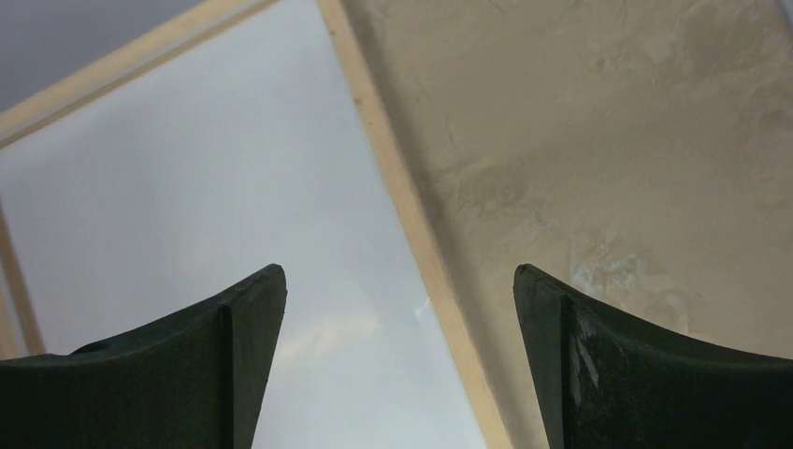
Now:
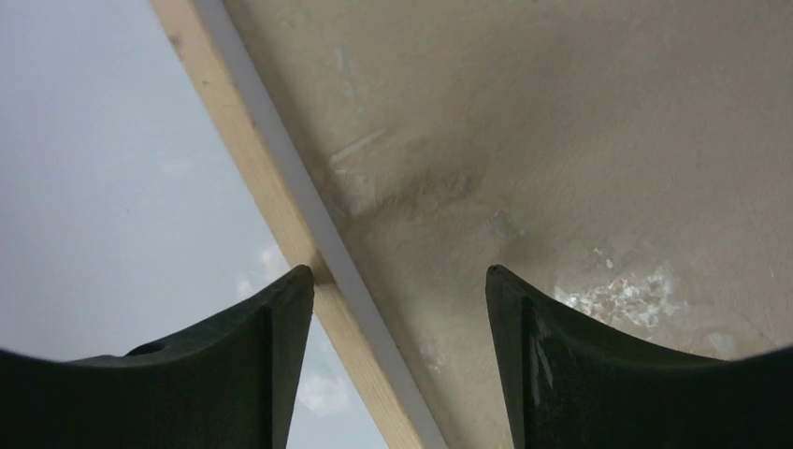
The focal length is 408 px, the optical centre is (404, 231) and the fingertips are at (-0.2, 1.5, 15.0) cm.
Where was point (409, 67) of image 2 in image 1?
[484, 127]
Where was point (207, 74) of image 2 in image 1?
[373, 119]
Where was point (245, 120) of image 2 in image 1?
[392, 144]
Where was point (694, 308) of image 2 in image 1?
[656, 276]
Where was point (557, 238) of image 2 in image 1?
[570, 229]
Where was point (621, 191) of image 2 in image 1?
[607, 201]
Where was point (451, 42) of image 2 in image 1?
[510, 116]
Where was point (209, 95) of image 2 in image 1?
[372, 130]
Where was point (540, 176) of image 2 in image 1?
[559, 191]
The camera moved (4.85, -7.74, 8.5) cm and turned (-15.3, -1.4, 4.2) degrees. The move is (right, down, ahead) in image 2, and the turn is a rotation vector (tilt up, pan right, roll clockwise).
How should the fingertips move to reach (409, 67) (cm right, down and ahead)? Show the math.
In image 1: (484, 127)
Lens distortion: small
With the camera's turn undone = (484, 127) rotated by (15.3, 1.4, -4.2) degrees = (491, -9)
Shift in x = 491 - 409 = 82 px
Pixels from centre = 491 - 404 = 87 px
Depth = (focal length × move right - pixels from centre × move ahead) / shift = (408 × 4.85 - 87 × 8.5) / 82 = (1978.8 - 739.5) / 82 = 1239.3 / 82 = 15.1 cm
Right of the camera = (x - centre x) × depth / focal length = (409 - 404) × 15.1 / 408 = 0.2 cm
Down from the camera = (y - centre y) × depth / focal length = (67 - 231) × 15.1 / 408 = -6.1 cm
From the fingertips = (right, down, depth) - fingertips = (0.2, -6.1, 15.1) - (-0.2, 1.5, 15.0) = (0.4, -7.6, 0.1) cm
If I closed now, would that point be between the fingertips? no
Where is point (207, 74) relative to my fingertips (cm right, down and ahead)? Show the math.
In image 1: (373, 119)
Lens distortion: small
With the camera's turn undone = (373, 119) rotated by (15.3, 1.4, -4.2) degrees = (367, -8)
Shift in x = 367 - 207 = 160 px
Pixels from centre = 367 - 404 = -37 px
Depth = (focal length × move right - pixels from centre × move ahead) / shift = (408 × 4.85 - (-37) × 8.5) / 160 = (1978.8 - (-314.5)) / 160 = 2293.3 / 160 = 14.3 cm
Right of the camera = (x - centre x) × depth / focal length = (207 - 404) × 14.3 / 408 = -6.9 cm
Down from the camera = (y - centre y) × depth / focal length = (74 - 231) × 14.3 / 408 = -5.5 cm
From the fingertips = (right, down, depth) - fingertips = (-6.9, -5.5, 14.3) - (-0.2, 1.5, 15.0) = (-6.7, -7.0, -0.7) cm
If I closed now, would that point be between the fingertips? no
